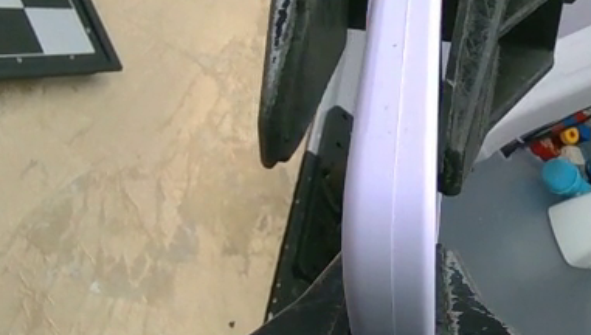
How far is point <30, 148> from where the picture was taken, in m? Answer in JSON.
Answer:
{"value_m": 0.466}
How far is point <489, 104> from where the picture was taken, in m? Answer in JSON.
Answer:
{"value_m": 0.161}
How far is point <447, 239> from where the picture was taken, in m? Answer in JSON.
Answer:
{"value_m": 0.706}
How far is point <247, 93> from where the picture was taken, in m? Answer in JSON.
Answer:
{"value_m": 0.619}
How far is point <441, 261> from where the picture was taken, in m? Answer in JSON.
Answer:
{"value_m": 0.127}
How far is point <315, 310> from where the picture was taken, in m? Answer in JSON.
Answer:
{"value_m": 0.104}
